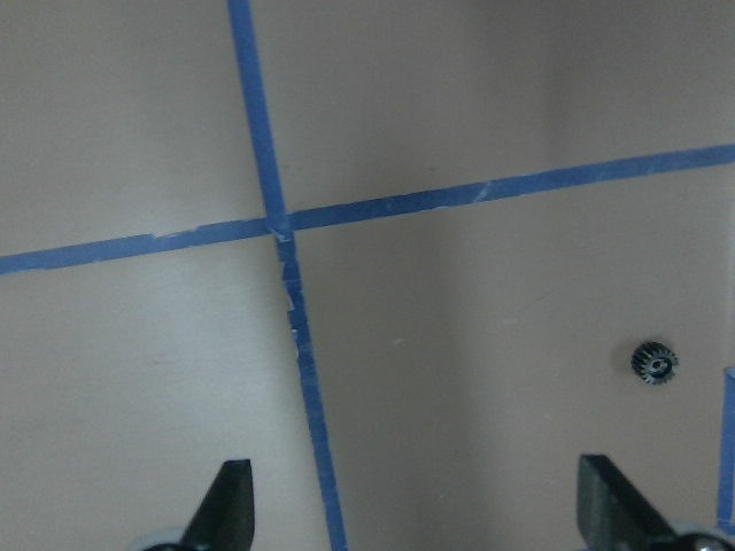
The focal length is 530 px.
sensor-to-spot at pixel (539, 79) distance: 257 millimetres.
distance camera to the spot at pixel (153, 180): 262 millimetres.
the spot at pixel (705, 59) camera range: 258 millimetres.
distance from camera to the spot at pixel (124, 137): 255 millimetres.
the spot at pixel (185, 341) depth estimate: 286 millimetres.
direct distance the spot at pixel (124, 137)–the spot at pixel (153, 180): 24 millimetres.
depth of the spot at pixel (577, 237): 280 millimetres.
